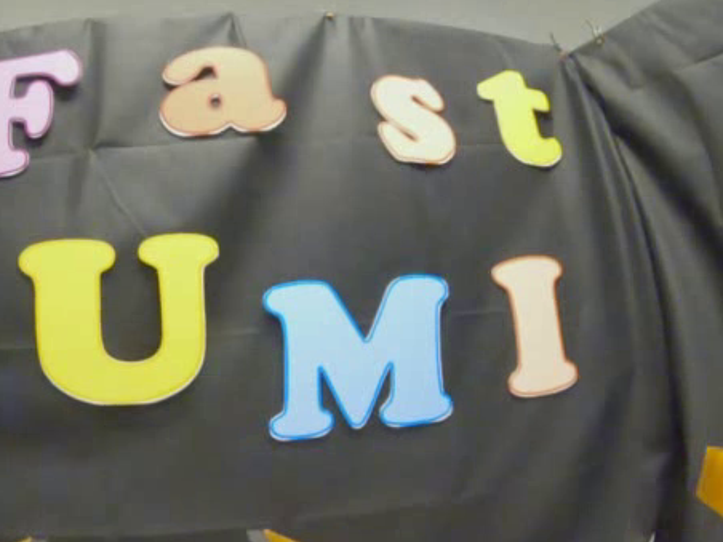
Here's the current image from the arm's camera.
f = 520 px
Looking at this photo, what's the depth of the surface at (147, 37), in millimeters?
923
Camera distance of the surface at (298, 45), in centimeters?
99.7
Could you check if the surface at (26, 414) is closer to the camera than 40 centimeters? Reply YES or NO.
NO
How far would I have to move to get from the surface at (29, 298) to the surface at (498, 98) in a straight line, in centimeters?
108.2
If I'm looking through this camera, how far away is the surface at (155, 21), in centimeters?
93.6
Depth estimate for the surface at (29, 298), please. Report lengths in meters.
0.742
